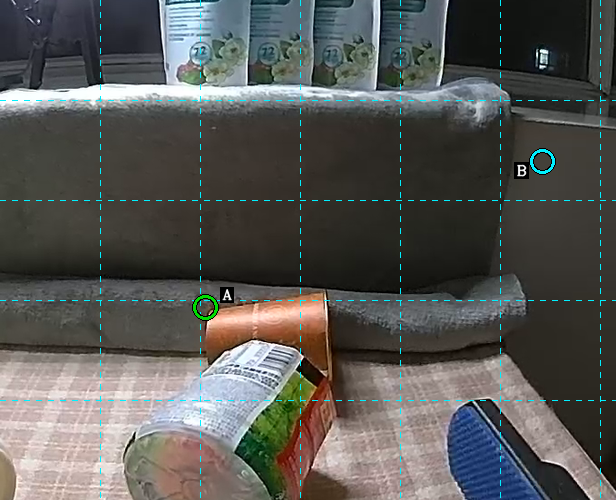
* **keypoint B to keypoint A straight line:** 12.5 in
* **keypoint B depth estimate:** 18.4 in
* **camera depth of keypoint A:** 16.4 in
